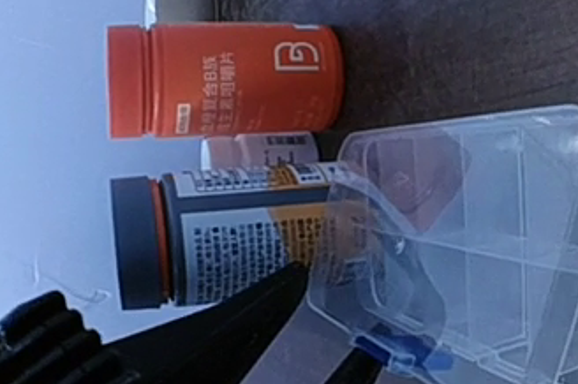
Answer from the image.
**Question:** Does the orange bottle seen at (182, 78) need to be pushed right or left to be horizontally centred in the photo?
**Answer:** right

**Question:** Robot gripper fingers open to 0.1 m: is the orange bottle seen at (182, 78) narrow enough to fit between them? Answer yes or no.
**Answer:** yes

